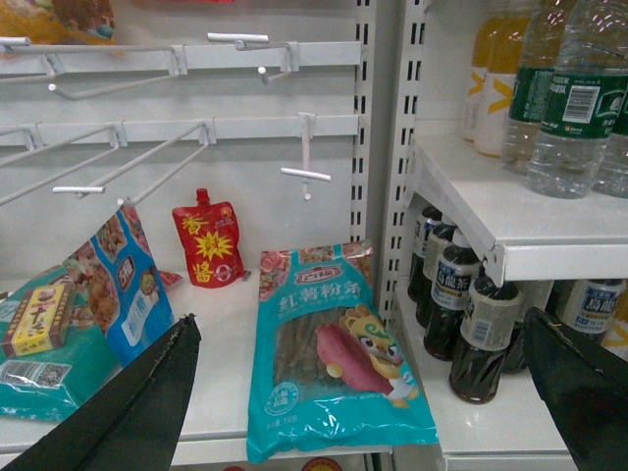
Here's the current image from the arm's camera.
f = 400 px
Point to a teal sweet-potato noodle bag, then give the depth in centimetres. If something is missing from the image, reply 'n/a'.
(329,347), 49 cm
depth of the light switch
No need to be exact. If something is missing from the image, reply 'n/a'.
n/a
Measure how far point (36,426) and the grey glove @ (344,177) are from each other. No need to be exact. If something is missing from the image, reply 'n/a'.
n/a
